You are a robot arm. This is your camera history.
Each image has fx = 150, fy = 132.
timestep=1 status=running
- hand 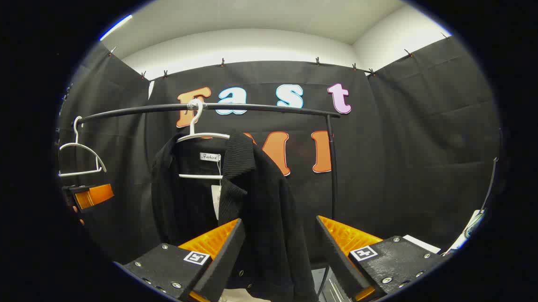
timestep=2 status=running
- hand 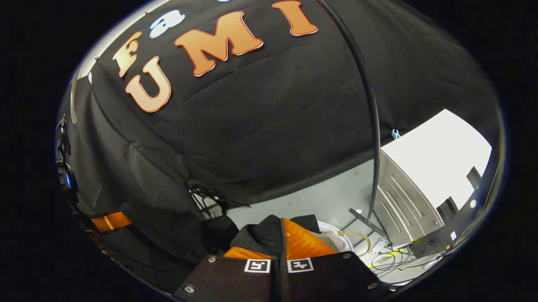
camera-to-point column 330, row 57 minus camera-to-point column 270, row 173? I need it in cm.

-38.9

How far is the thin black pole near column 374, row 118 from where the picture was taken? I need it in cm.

26.8

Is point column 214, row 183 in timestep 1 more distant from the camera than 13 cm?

yep

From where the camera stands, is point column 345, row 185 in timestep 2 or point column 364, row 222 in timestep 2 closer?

point column 364, row 222 in timestep 2

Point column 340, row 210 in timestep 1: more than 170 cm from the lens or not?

nope

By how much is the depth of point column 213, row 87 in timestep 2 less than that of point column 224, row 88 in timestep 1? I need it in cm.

44.1

